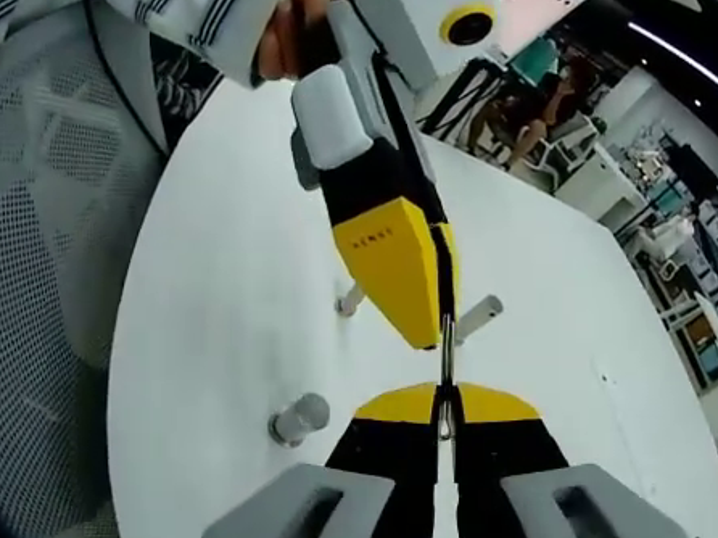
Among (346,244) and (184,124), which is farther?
(184,124)

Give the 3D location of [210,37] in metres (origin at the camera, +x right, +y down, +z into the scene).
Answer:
(-0.080, -0.107, 0.127)

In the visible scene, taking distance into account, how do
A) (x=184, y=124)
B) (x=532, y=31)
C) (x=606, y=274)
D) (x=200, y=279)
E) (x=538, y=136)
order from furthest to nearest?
(x=538, y=136) > (x=606, y=274) > (x=532, y=31) > (x=184, y=124) > (x=200, y=279)

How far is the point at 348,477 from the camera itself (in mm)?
60

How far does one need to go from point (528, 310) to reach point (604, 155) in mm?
3477

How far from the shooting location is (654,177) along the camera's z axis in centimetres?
290.6

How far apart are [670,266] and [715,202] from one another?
1.430 meters

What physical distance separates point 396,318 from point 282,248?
0.675ft

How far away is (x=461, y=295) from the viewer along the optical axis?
0.371 meters

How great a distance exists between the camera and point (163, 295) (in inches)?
8.71

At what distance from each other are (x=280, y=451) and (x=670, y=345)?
3.343 feet

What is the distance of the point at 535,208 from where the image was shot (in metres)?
0.646

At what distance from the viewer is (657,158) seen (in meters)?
2.943

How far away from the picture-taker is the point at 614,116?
4242mm

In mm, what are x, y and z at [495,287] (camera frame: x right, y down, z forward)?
(171, 26, 410)

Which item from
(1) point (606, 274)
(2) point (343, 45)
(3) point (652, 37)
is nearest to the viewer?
(2) point (343, 45)

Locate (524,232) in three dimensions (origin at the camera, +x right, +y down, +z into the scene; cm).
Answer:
(28.7, -6.1, 54.6)

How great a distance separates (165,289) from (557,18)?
2.353 feet

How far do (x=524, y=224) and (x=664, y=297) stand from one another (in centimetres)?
448.8

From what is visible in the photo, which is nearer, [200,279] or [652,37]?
[200,279]

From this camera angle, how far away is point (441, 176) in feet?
1.699

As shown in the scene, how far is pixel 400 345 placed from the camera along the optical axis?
0.295 meters

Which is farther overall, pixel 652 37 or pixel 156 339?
pixel 652 37
